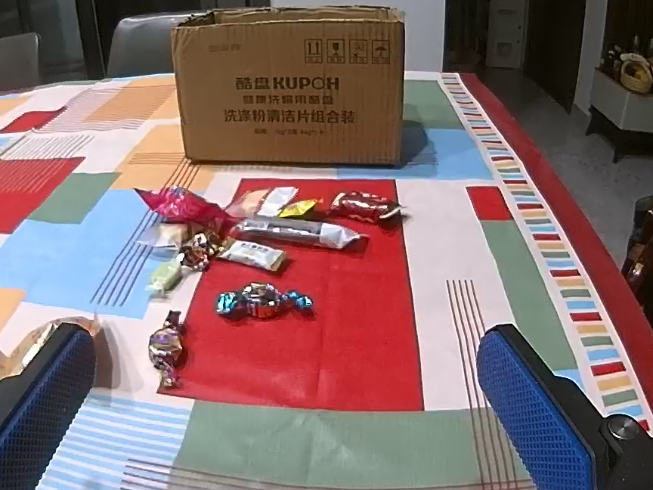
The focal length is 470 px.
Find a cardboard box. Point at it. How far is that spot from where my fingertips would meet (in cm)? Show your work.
Where the fingertips would meet: pixel (290, 316), depth ~ 12.9 cm
Cardboard box: pixel (273, 84), depth ~ 44.8 cm
Forward = object depth - fingertip depth = 44.8 - 12.9 = 31.9 cm
Right of the fingertips ~ -1.4 cm
Down from the fingertips ~ -13.7 cm
Distance = sqrt(forward**2 + right**2 + down**2) = sqrt(31.9**2 + (-1.4)**2 + (-13.7)**2) = 34.7 cm
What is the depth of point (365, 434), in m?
0.223
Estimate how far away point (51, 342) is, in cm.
9.4
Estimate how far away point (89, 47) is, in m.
1.730
